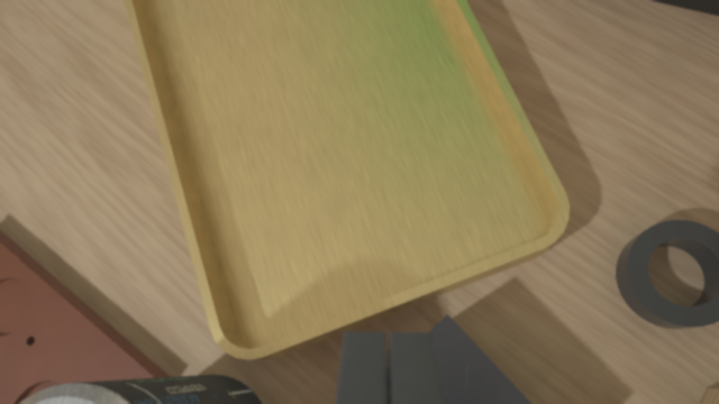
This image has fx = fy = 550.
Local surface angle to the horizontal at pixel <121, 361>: 0 deg
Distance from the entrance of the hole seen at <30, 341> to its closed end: 0.005 metres
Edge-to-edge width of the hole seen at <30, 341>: 0.005 metres
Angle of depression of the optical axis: 72 deg
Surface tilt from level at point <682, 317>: 0 deg
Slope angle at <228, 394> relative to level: 90 deg
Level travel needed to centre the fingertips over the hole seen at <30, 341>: 0.211 metres
